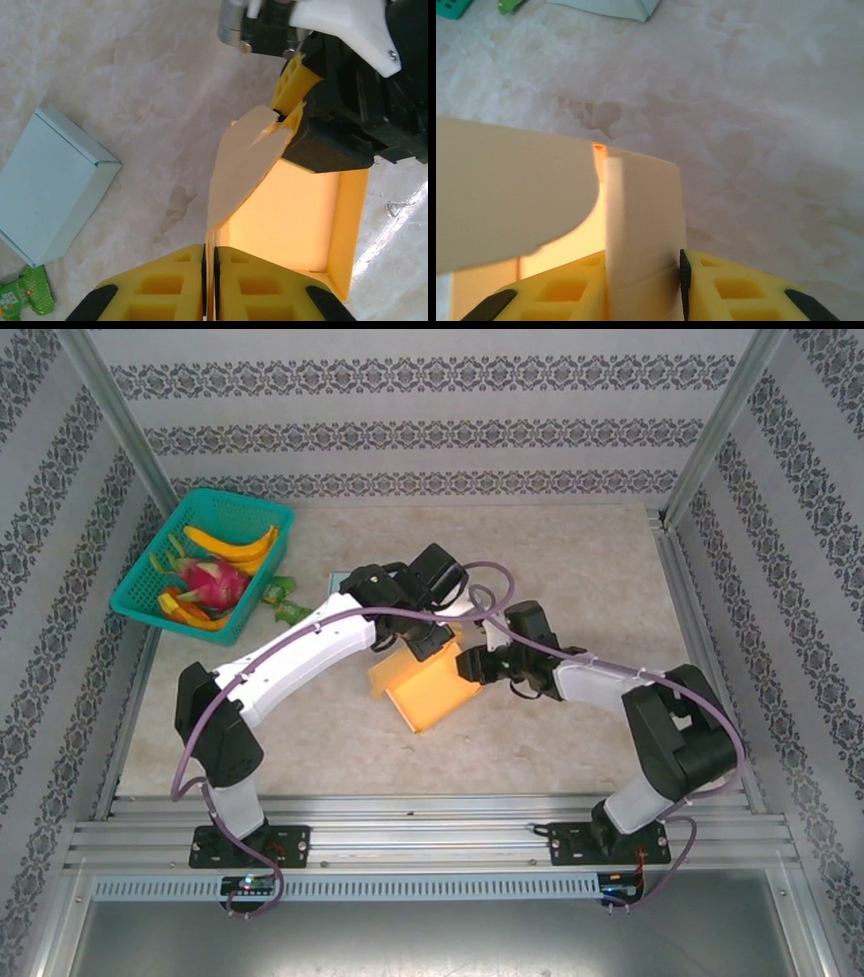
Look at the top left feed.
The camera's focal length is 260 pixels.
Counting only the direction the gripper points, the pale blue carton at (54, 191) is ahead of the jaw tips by 17.4 centimetres.
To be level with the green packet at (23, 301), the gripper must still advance 14.8 centimetres.
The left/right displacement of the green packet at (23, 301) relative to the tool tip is 23.8 centimetres left.
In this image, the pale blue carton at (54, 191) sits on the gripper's left.
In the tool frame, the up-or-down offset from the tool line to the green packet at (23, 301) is 23.2 centimetres down.
